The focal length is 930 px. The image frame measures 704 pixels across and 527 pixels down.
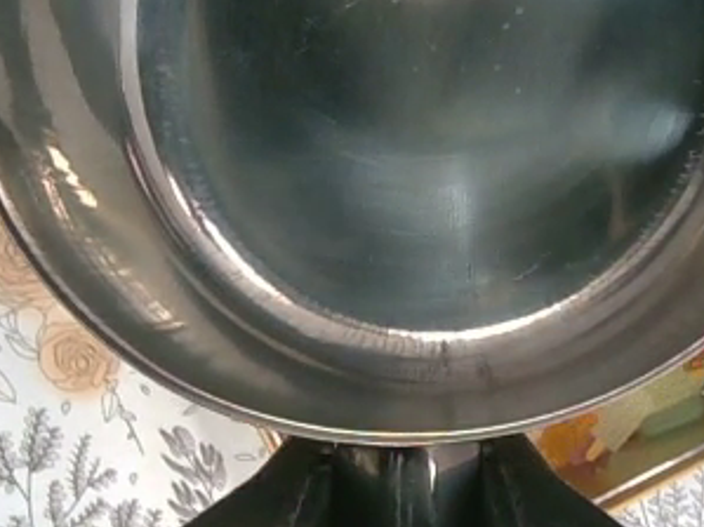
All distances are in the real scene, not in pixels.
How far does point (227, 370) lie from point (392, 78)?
0.151 ft

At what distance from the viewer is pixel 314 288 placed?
0.415 ft

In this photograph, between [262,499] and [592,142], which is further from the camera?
[592,142]

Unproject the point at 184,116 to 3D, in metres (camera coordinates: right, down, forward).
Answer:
(-0.023, -0.020, 0.131)

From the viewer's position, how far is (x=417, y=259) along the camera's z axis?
127 mm

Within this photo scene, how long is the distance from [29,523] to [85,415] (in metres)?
0.049

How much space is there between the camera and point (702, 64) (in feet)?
0.421

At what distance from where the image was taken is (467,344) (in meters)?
0.122

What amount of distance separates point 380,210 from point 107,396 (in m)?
0.254

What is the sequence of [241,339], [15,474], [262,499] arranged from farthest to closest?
1. [15,474]
2. [241,339]
3. [262,499]

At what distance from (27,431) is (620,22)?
29.3cm

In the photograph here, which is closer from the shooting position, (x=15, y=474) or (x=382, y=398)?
(x=382, y=398)

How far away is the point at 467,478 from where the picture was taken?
4.36 inches

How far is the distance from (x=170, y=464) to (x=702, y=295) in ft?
0.931

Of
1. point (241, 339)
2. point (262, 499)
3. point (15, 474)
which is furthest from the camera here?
point (15, 474)

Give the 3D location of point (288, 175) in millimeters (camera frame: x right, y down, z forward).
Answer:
(-9, -12, 130)

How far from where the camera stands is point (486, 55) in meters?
0.128

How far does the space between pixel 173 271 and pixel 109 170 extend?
1.6cm

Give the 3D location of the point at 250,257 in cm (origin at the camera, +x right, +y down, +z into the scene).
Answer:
(-1.4, -0.1, 12.8)

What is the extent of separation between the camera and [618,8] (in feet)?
0.421

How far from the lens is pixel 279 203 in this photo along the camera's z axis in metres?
0.129

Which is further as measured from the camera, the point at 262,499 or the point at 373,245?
the point at 373,245

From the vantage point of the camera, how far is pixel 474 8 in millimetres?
128
